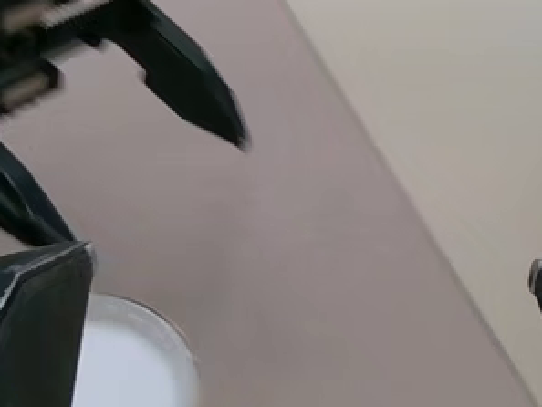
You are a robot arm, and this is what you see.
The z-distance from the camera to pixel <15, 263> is 8.3 centimeters.
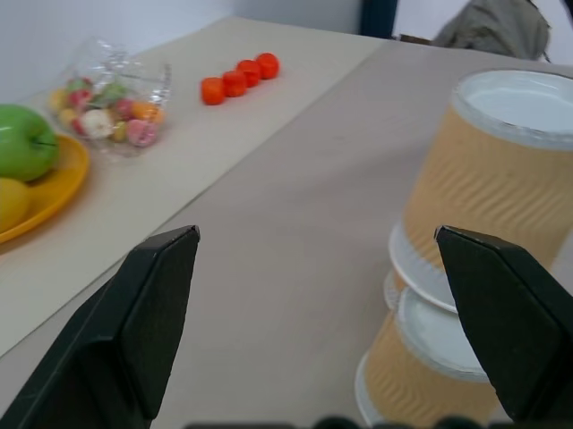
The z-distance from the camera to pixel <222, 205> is 34.3 centimeters.
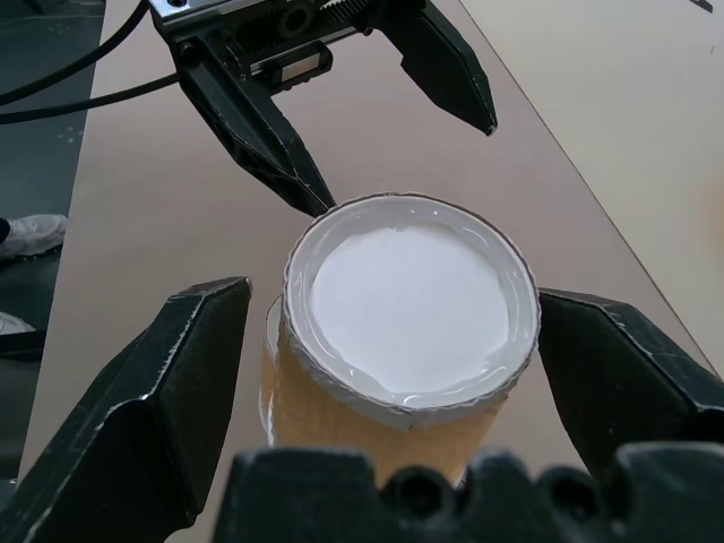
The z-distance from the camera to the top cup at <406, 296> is 9.0 centimeters.
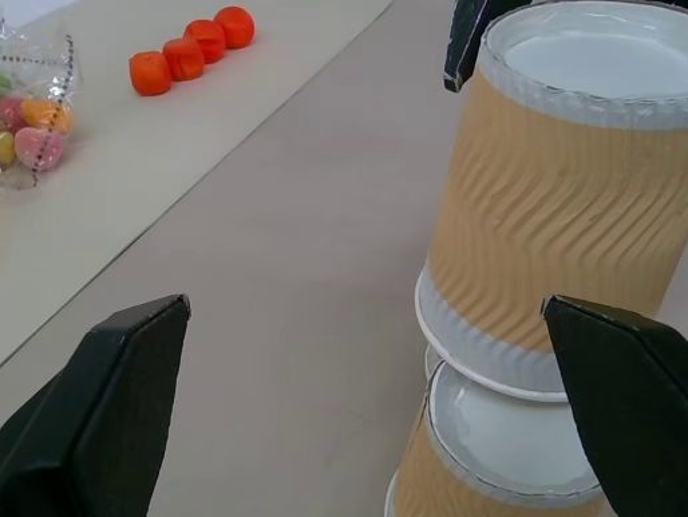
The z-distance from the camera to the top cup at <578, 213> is 11.0 centimeters.
